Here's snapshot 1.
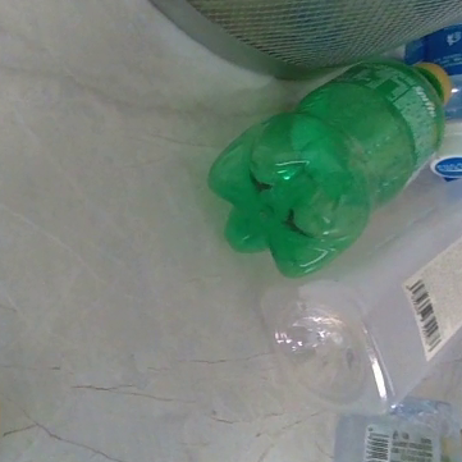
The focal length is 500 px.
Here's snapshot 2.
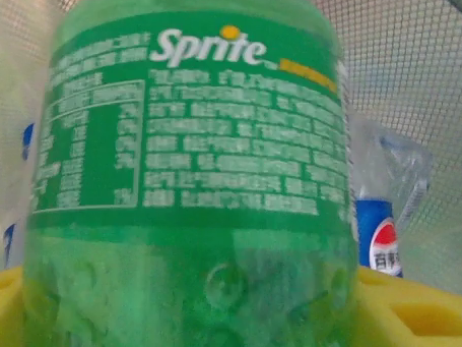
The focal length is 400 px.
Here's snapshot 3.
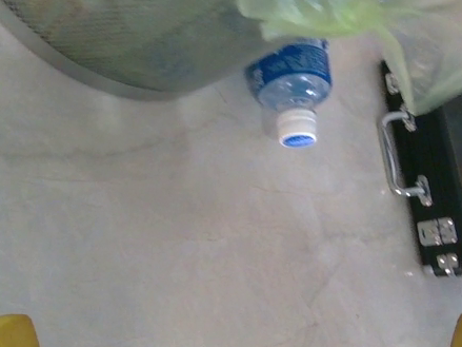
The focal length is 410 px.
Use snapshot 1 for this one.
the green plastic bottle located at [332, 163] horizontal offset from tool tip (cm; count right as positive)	+3.2
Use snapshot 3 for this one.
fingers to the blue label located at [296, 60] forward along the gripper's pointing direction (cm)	25.9
